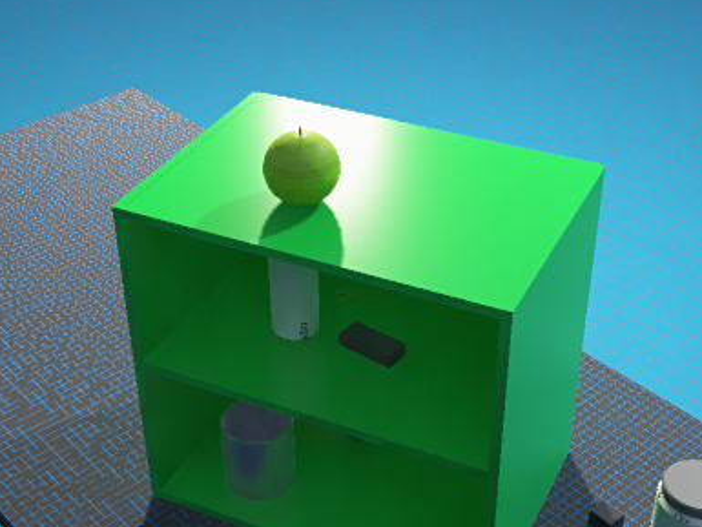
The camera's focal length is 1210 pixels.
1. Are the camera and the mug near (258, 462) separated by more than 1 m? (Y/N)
Y
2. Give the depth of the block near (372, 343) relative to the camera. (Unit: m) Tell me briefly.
1.31 m from the camera.
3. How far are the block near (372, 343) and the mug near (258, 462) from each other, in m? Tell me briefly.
My estimate is 0.20 m.
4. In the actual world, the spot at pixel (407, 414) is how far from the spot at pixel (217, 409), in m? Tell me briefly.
Straight line: 0.35 m.
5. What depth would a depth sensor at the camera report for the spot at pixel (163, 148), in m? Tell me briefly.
2.14 m from the camera.
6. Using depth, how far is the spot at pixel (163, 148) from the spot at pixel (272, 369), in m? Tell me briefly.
Roughly 0.94 m in a straight line.
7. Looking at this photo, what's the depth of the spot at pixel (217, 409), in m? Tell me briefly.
1.51 m, roughly.
